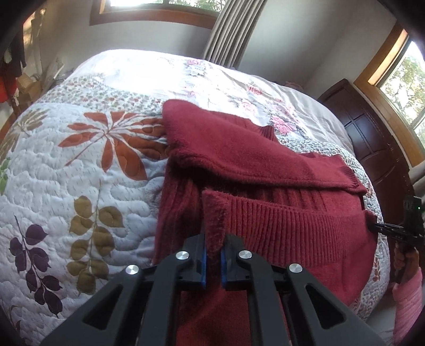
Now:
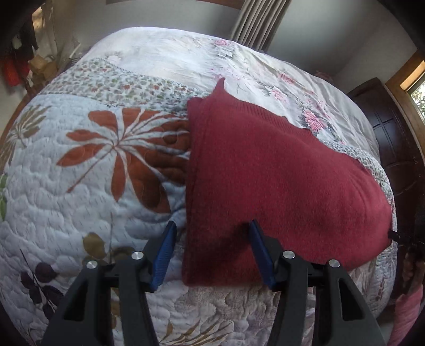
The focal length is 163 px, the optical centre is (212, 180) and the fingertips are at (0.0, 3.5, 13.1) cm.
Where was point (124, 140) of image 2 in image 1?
[113, 129]
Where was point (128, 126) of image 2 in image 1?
[115, 121]
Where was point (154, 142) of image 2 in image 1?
[135, 131]
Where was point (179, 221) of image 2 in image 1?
[154, 185]
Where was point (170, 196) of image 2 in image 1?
[147, 168]
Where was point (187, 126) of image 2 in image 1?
[161, 121]
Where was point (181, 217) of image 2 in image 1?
[155, 182]
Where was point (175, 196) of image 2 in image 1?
[151, 168]
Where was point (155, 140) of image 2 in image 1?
[136, 130]
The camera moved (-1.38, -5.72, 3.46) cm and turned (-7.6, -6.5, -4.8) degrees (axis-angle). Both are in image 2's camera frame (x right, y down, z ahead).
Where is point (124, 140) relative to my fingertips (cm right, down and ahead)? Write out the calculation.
Same point in image 1: (113, 129)
Lens distortion: too large to triangulate
Estimated depth ≈ 14.0 cm
Right of the camera ≈ -8.5 cm
Down from the camera ≈ -4.0 cm
From the fingertips = (right, down, depth) − fingertips = (-8.5, -4.0, 14.0) − (0.0, 3.5, 13.1) = (-8.5, -7.5, 0.9) cm
Between the fingers? no
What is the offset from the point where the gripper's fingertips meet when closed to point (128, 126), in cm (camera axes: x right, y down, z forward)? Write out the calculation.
Same point in image 1: (115, 121)
Lens distortion: too large to triangulate
Estimated depth ≈ 14.8 cm
Right of the camera ≈ -8.7 cm
Down from the camera ≈ -5.7 cm
From the fingertips = (right, down, depth) − fingertips = (-8.7, -5.7, 14.8) − (0.0, 3.5, 13.1) = (-8.7, -9.2, 1.7) cm
Between the fingers? no
